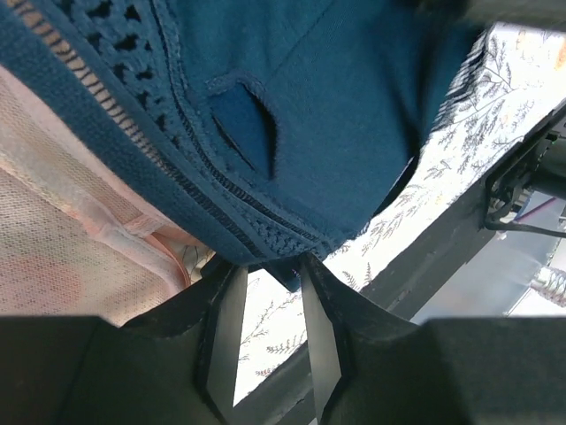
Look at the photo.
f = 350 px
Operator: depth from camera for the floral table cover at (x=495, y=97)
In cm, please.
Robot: 27.1 cm.
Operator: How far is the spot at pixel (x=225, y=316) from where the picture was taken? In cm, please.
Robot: 8.7 cm.
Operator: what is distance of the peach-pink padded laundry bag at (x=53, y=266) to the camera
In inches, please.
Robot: 4.7 in.
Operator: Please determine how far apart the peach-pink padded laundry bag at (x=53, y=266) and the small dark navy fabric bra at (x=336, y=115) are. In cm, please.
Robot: 11.4 cm.
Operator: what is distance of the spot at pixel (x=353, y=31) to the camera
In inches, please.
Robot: 4.8 in.
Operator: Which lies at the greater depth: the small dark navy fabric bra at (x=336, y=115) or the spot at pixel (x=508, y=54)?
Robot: The spot at pixel (x=508, y=54).
